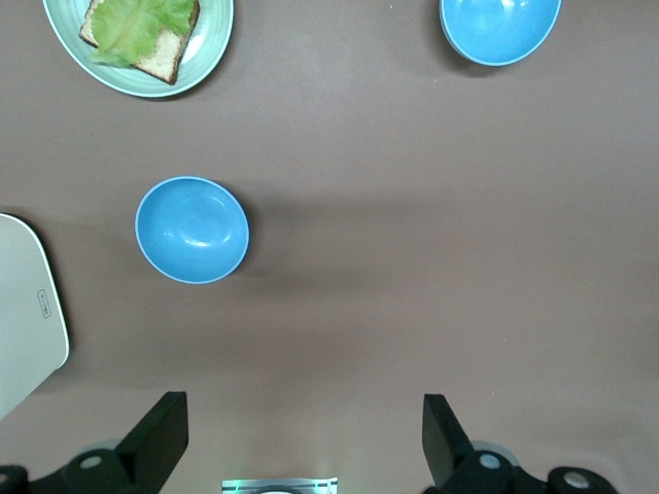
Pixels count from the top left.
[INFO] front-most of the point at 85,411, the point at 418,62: The point at 418,62
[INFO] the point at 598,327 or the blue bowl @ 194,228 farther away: The point at 598,327
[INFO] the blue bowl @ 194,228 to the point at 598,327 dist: 635 mm
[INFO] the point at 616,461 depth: 724 mm
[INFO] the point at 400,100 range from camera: 505 mm
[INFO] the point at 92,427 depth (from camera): 626 mm
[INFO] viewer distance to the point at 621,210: 571 mm
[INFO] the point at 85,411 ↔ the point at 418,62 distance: 700 mm
